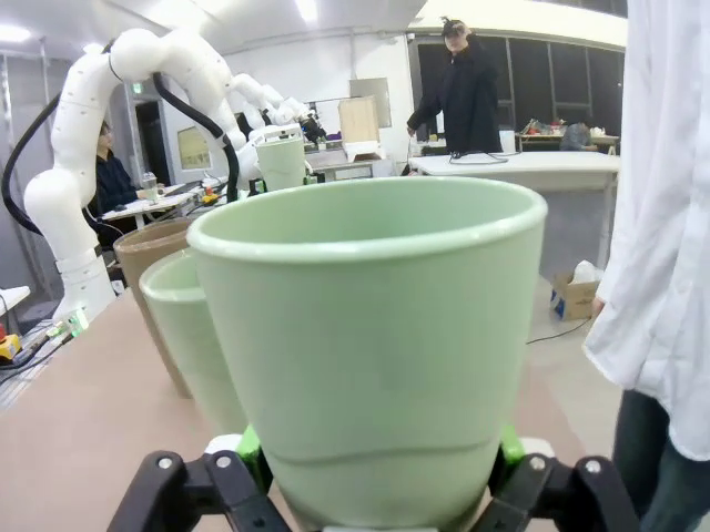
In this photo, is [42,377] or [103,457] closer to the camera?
[103,457]

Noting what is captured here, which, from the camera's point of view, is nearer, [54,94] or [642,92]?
[642,92]

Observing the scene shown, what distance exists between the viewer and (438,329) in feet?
0.20

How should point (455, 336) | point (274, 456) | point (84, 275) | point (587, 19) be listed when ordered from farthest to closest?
1. point (587, 19)
2. point (84, 275)
3. point (274, 456)
4. point (455, 336)

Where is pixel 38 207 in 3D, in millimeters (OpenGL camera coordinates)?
(-630, 144, -603)

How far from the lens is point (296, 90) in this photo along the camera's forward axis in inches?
208.26

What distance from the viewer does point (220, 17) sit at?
383.3 cm

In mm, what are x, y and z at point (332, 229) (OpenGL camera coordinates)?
(-7, 15, -121)

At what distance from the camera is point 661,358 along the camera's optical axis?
0.38 m

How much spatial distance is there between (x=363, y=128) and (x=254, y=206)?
7.297ft

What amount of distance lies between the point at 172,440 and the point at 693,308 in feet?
1.78

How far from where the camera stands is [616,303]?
0.45m

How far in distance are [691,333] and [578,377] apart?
144.0 cm

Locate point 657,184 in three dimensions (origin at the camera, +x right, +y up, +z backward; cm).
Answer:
(34.3, 10.9, -35.2)

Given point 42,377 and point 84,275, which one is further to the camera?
point 84,275

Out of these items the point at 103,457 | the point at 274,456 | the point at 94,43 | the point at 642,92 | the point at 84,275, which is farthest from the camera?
the point at 94,43

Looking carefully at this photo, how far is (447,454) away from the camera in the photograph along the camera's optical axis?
0.247 feet

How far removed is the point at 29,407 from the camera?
34.6cm

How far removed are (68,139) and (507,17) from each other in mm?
6101

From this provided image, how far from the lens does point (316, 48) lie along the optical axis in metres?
5.07

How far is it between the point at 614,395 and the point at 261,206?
1791mm

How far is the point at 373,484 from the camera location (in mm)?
76

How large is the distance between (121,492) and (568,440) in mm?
351
